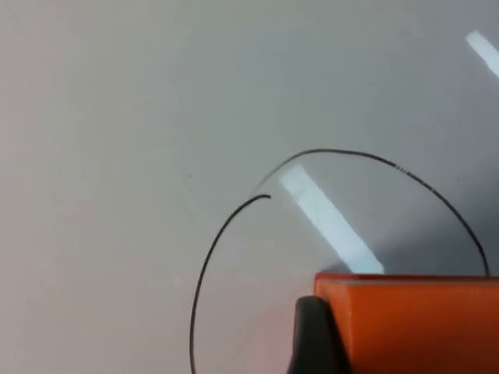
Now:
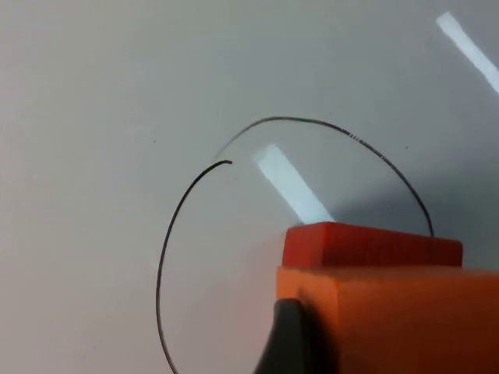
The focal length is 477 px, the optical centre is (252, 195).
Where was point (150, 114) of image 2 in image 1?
[188, 145]
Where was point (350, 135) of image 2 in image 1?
[396, 167]
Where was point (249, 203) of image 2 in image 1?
[289, 239]
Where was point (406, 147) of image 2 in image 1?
[457, 182]
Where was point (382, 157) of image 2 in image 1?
[431, 192]
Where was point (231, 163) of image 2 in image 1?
[270, 197]
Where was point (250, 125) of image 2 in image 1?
[291, 157]
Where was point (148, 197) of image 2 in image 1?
[184, 231]
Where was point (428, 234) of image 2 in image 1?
[483, 274]
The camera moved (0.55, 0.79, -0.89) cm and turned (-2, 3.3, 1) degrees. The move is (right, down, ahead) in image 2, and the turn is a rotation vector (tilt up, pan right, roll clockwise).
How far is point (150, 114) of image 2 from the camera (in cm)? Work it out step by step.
In image 1: (188, 145)
Lens distortion: small
Without the rotation = (188, 145) rotated by (2, -3.3, -1) degrees = (158, 129)
Disparity in y = 129 − 114 = 15 px
Pixels from centre = 129 − 195 = -66 px
Depth = (focal length × move down − pixels from centre × move ahead) / disparity = (477 × 0.79 − (-66) × (-0.89)) / 15 = (376.83 − 58.74) / 15 = 318.09 / 15 = 21.2 cm
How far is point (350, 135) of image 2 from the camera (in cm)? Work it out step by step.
In image 1: (396, 167)
Lens distortion: small
Without the rotation = (396, 167) rotated by (2, -3.3, -1) degrees = (366, 149)
Disparity in x = 366 − 350 = 16 px
Pixels from centre = 366 − 252 = 114 px
Depth = (focal length × move right − pixels from centre × move ahead) / disparity = (477 × 0.55 − 114 × (-0.89)) / 16 = (262.35 − (-101.46)) / 16 = 363.81 / 16 = 22.7 cm
